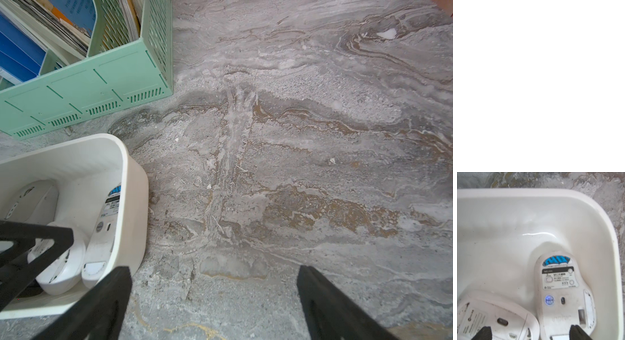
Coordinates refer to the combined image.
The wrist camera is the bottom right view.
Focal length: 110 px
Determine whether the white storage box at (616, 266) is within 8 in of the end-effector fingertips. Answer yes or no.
yes
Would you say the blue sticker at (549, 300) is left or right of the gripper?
right
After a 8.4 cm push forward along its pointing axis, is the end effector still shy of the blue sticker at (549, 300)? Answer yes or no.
no
